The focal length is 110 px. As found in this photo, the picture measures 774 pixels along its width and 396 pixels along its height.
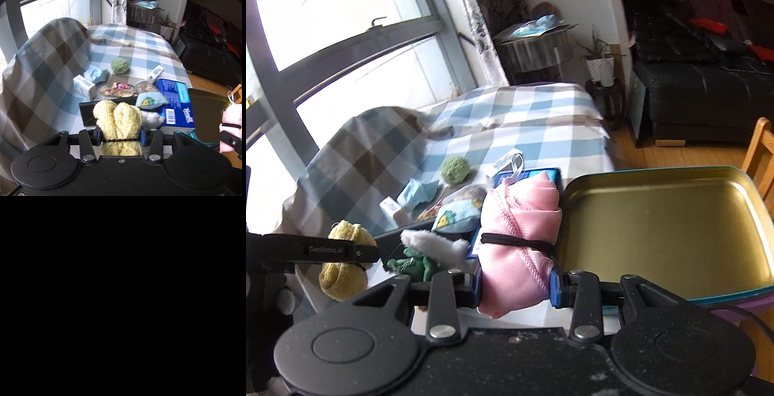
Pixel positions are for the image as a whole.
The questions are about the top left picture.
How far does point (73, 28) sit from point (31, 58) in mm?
255

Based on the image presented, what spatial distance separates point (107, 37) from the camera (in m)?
0.549

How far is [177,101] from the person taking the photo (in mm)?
273

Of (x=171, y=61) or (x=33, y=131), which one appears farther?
(x=171, y=61)

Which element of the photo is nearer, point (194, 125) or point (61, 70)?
point (194, 125)

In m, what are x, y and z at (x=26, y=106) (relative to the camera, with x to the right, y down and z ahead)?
(-0.217, 0.017, 0.185)

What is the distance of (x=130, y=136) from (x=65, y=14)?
165.8cm

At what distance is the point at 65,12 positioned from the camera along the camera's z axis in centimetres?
101.4

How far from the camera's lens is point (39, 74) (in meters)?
0.226

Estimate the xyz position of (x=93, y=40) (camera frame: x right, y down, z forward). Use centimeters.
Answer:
(-14.5, -29.3, 50.0)

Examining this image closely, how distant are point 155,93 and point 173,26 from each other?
1173 mm

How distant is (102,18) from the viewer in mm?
1112

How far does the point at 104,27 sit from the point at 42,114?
0.628 m

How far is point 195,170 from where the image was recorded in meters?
0.042

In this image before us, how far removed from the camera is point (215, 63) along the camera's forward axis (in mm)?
819

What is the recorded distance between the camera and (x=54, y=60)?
0.909ft

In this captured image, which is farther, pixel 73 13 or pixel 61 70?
pixel 73 13
